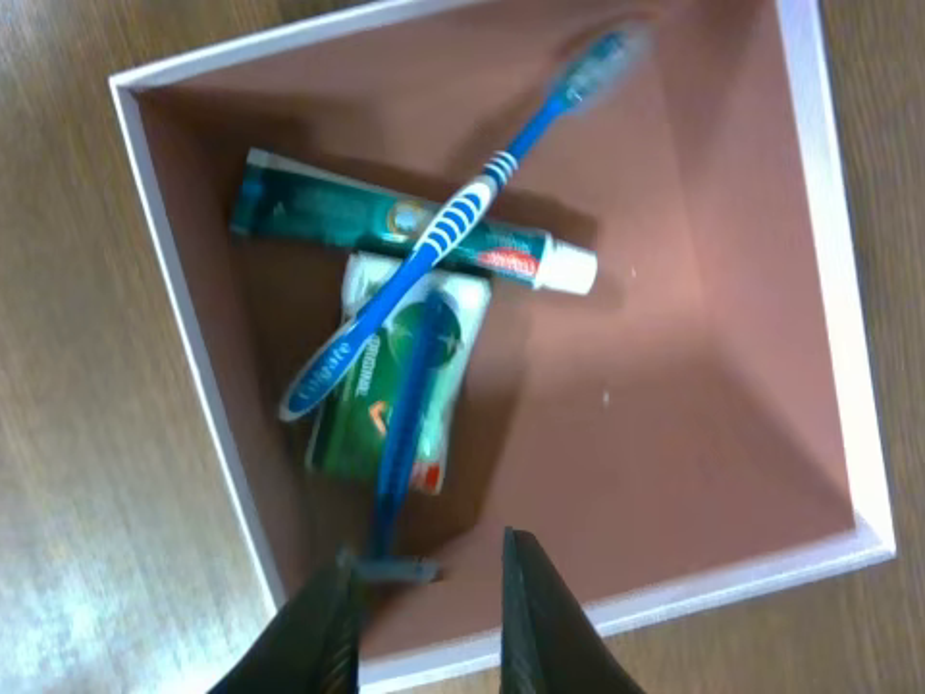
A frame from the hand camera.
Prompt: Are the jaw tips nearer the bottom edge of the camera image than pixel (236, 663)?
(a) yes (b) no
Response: (b)

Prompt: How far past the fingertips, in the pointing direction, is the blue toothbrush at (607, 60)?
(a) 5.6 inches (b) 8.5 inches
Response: (b)

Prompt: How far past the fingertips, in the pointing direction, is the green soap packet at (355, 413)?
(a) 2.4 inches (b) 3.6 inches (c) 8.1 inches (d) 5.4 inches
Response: (d)

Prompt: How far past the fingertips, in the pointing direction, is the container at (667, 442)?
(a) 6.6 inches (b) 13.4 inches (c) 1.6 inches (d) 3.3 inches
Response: (a)

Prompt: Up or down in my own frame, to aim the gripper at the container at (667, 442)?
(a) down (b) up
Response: (a)

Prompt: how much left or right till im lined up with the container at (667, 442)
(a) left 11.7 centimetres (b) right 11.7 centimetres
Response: (b)

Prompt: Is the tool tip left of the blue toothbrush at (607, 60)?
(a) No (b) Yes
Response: (b)

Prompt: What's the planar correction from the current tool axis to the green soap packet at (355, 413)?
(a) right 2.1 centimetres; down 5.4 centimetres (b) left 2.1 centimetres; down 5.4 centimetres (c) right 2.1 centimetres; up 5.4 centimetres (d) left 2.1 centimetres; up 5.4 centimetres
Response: (b)

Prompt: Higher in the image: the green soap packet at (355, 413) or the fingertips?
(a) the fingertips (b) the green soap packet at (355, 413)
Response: (b)

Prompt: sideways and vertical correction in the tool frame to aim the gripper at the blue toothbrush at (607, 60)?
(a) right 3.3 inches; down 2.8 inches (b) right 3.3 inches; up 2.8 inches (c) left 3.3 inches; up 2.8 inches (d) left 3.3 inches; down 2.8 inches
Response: (b)

